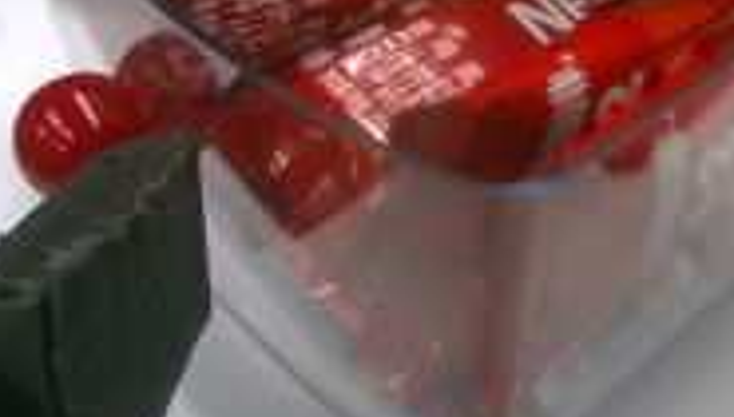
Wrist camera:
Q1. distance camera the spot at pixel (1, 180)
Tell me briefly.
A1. 188 millimeters or so.

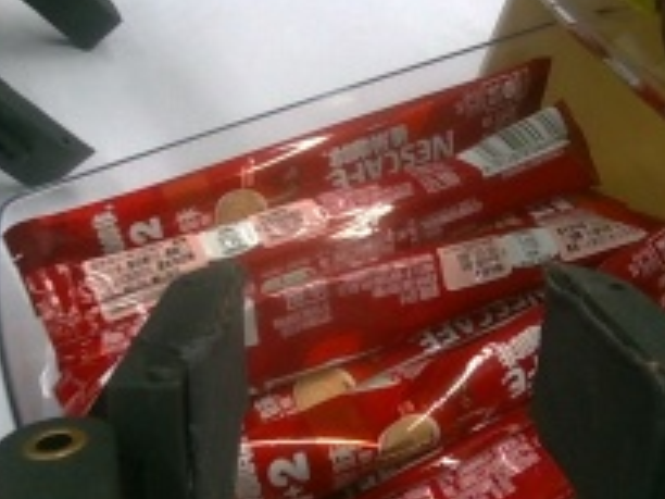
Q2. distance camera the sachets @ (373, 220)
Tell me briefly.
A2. 166 millimeters or so.

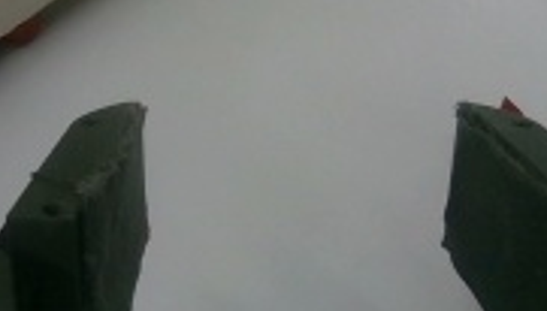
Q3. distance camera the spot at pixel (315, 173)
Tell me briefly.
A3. 194 millimeters or so.

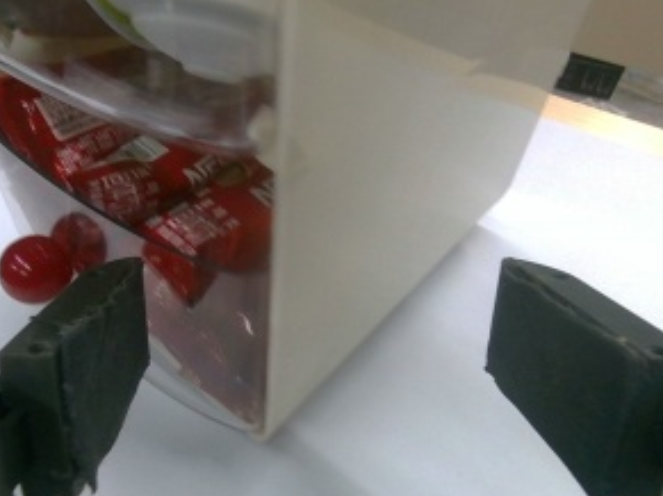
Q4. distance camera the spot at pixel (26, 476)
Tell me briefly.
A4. 63 millimeters or so.

